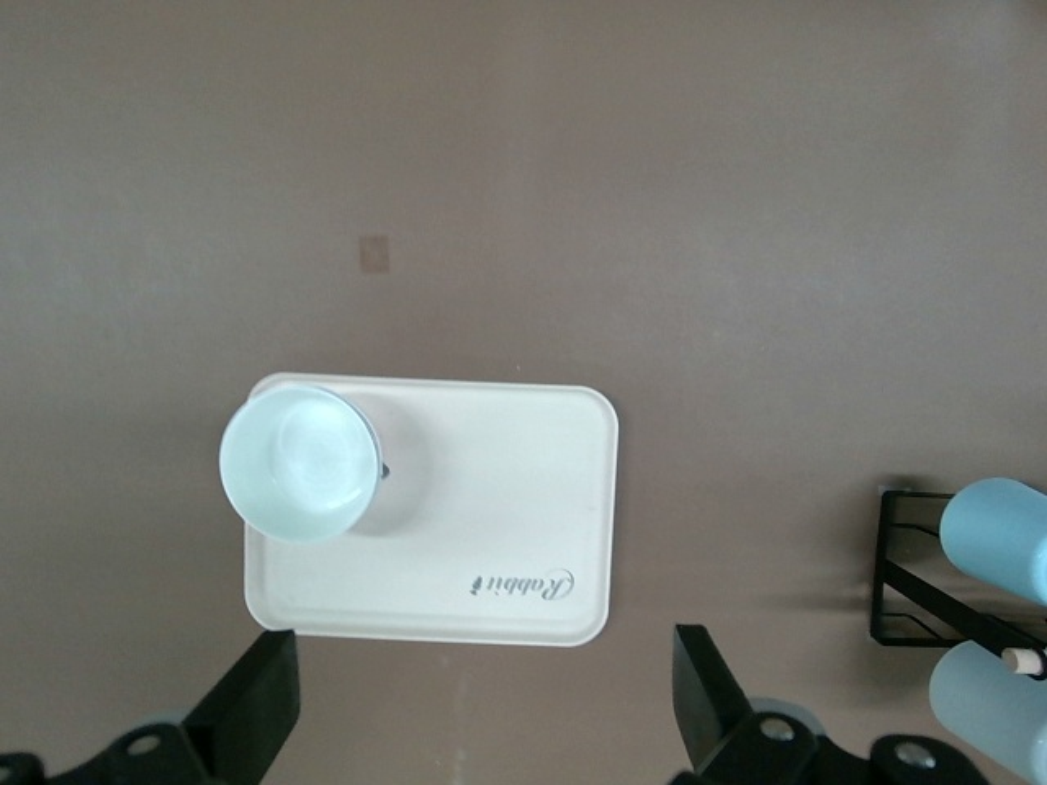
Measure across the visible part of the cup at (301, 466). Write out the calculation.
Physical size ≈ 12.1 cm
Opposite edges: (301, 385), (301, 542)
Apparent size = 542 - 385 = 157 px
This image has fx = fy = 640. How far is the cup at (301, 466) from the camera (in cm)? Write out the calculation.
Depth = focal length * physical size / apparent size = 640 * 12.1 / 157 = 49.3 cm
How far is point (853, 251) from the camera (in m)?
0.518
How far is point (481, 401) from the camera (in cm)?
52.8
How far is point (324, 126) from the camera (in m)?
0.512
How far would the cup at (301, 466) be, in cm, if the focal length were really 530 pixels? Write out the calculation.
Depth = focal length * physical size / apparent size = 530 * 12.1 / 157 = 40.8 cm
